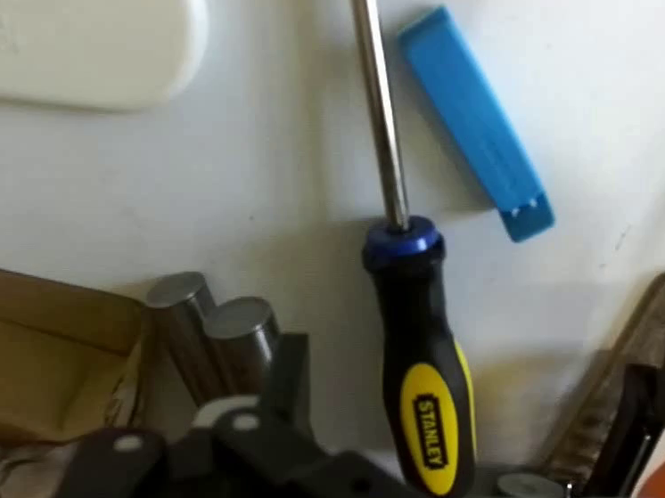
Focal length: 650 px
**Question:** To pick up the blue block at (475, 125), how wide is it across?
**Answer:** Probably around 14 mm.

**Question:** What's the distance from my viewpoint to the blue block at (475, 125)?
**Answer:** Around 159 mm.

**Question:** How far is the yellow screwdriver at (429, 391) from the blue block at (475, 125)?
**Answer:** About 74 mm.

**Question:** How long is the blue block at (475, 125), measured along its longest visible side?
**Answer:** It comes to about 61 mm.

